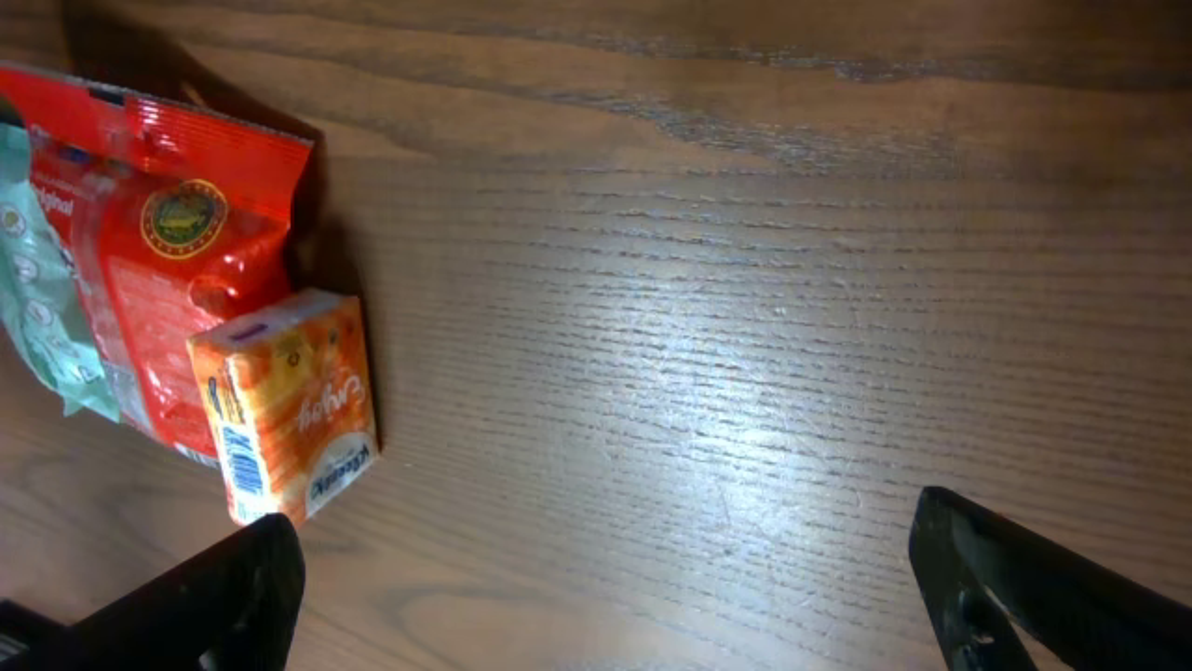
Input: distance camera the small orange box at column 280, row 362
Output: Maybe 189 mm.
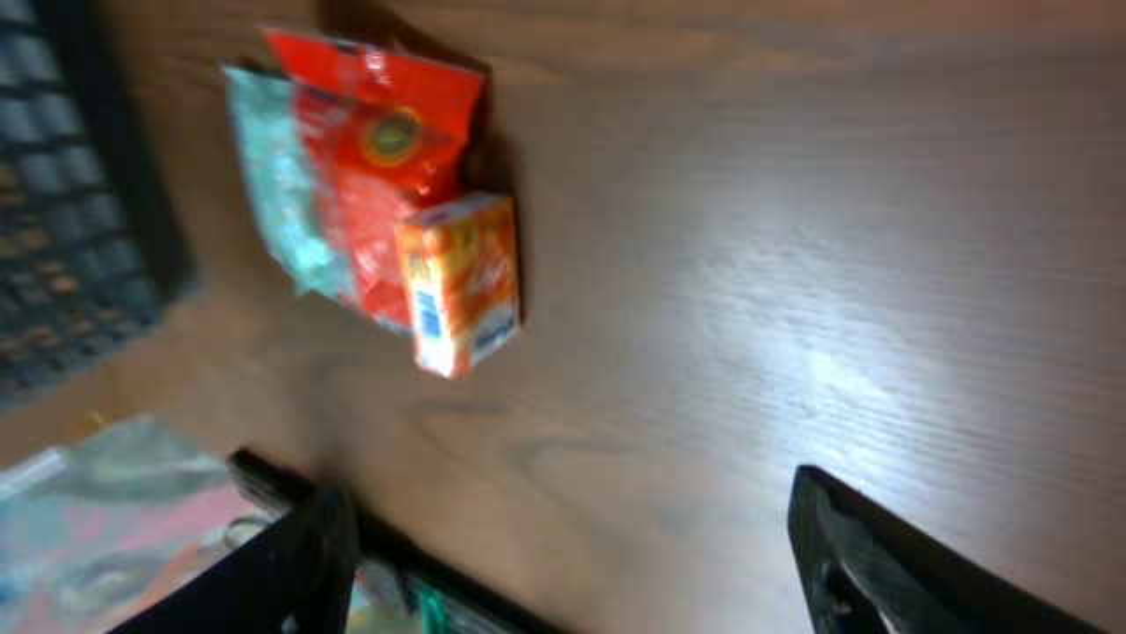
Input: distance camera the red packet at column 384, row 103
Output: Maybe 260 mm.
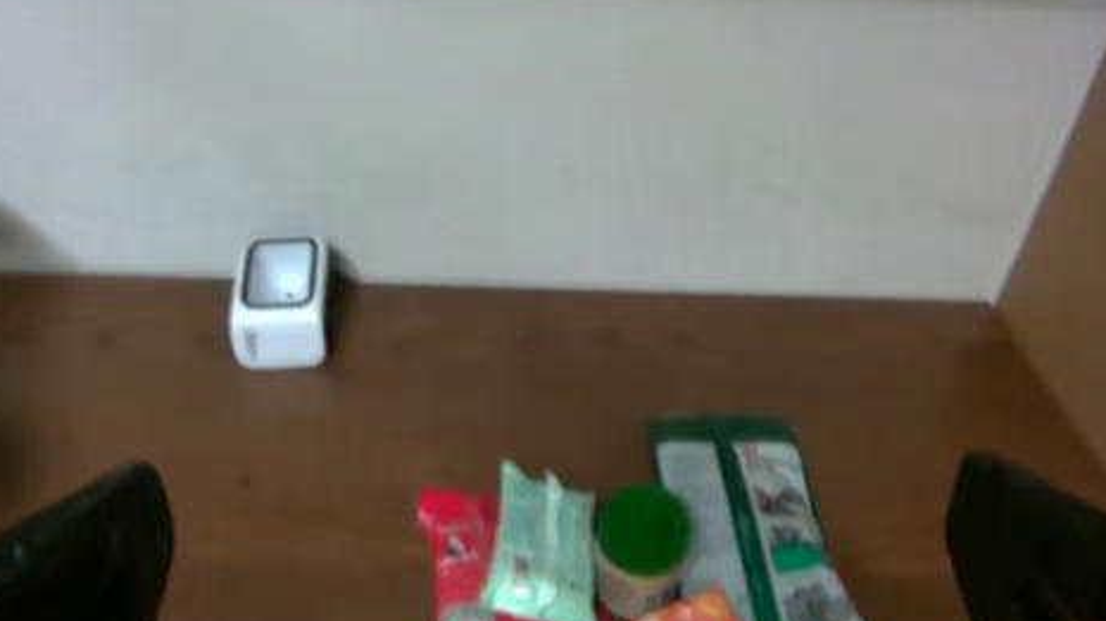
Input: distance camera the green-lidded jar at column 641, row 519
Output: Maybe 560 mm.
